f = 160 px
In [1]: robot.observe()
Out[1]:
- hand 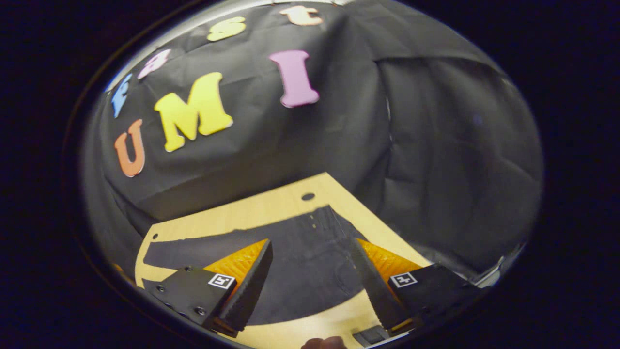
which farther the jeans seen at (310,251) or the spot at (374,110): the spot at (374,110)
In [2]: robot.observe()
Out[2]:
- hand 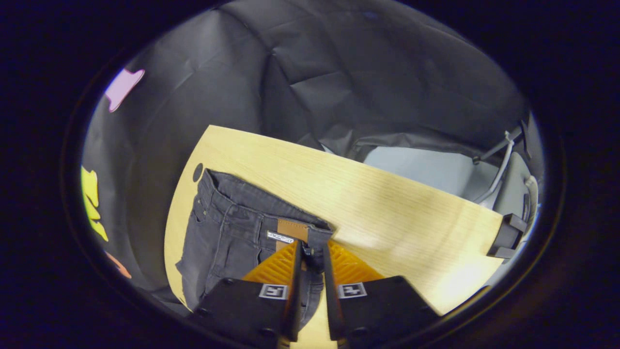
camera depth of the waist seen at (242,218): 19.5cm
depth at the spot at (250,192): 20.5cm
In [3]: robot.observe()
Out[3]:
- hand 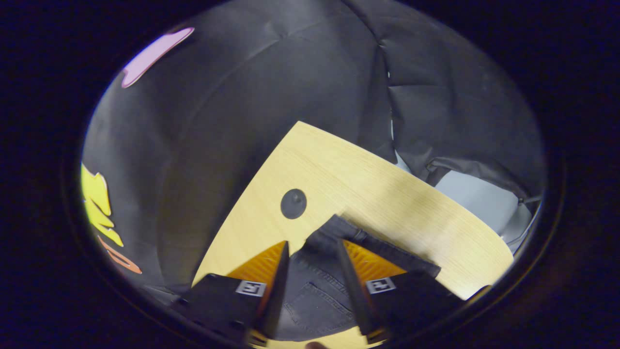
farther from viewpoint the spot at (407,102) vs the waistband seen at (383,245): the spot at (407,102)
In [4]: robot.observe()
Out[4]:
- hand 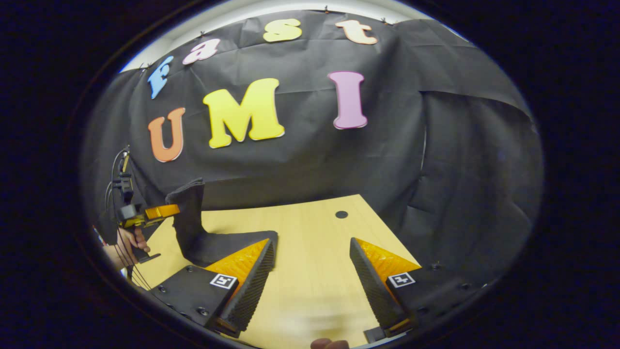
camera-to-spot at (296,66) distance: 52.7cm
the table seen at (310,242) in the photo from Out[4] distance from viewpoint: 50.2cm
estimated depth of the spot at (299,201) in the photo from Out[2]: 18.1cm
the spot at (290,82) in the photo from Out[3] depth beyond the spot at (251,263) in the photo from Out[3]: 19.1cm
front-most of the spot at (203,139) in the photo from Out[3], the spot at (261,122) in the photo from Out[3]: the spot at (203,139) in the photo from Out[3]
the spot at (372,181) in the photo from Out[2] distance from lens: 15.4cm
